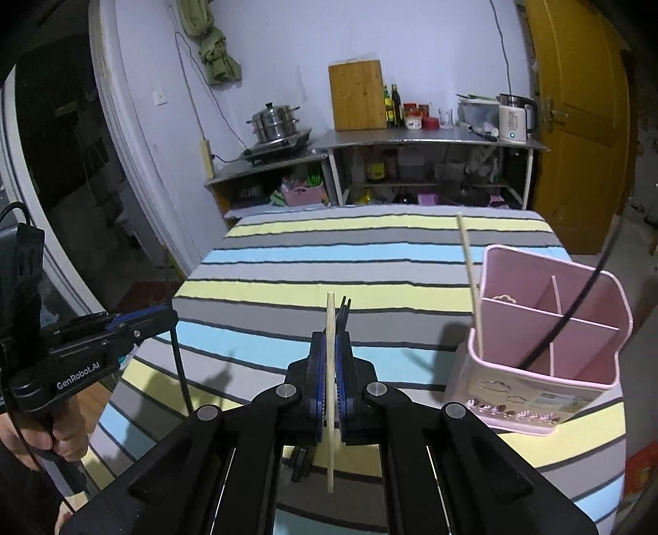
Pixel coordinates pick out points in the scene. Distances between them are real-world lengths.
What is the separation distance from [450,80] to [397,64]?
1.055ft

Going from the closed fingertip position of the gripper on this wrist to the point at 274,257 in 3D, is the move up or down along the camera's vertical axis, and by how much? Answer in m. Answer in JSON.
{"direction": "up", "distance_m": 0.071}

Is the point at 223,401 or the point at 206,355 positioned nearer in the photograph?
the point at 223,401

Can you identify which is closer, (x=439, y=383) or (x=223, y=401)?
(x=439, y=383)

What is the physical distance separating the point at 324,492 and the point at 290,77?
1.78 meters

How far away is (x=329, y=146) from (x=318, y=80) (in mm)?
594

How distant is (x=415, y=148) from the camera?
4.135ft

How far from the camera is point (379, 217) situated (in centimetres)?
51.0

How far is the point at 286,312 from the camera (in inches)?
14.29

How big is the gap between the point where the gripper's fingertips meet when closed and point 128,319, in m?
0.14

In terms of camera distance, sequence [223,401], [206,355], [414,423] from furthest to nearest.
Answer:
[206,355]
[223,401]
[414,423]

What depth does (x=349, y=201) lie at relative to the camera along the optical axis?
1.46 metres

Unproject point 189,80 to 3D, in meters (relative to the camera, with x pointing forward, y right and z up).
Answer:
(0.974, -0.800, 1.136)

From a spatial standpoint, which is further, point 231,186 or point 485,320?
point 231,186

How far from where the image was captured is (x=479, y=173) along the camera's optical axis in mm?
1207

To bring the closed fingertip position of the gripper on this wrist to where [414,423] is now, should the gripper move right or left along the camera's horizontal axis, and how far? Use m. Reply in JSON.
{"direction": "right", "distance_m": 0.024}

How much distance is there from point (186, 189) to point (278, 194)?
525 mm

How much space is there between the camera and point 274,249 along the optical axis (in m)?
0.50

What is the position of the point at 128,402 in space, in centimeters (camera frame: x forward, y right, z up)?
(27.3, -31.8, -20.3)

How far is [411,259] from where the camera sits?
390 mm

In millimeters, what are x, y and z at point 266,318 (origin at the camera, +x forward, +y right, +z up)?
(362, -89, -62)

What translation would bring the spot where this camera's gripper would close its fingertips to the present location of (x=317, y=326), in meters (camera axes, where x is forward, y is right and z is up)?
(0.203, -0.013, -0.031)

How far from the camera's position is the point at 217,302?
41.2 centimetres

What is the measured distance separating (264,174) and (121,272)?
2.17 metres

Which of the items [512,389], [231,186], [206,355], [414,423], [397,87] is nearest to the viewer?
[414,423]

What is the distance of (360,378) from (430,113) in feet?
5.21

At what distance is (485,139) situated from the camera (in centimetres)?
87.4
